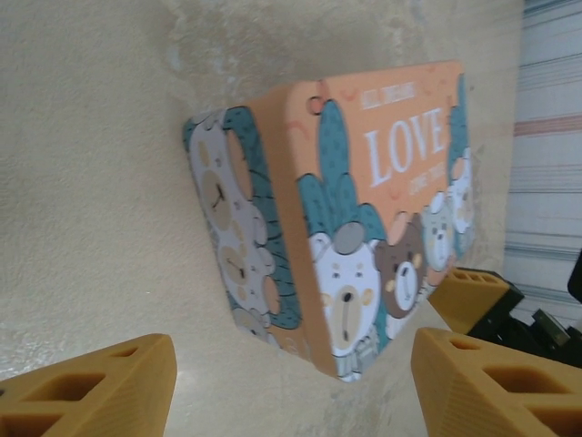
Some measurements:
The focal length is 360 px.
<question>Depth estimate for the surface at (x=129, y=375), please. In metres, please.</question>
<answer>I'd estimate 0.071 metres.</answer>
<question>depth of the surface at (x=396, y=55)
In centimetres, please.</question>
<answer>Estimated at 31.0 centimetres.</answer>
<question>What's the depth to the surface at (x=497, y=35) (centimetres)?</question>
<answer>Somewhere near 51.3 centimetres.</answer>
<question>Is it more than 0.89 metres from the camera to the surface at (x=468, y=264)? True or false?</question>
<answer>false</answer>
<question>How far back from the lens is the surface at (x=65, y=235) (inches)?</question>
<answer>Maybe 5.4 inches.</answer>
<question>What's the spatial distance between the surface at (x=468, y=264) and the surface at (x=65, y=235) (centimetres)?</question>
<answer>Just about 47.5 centimetres.</answer>
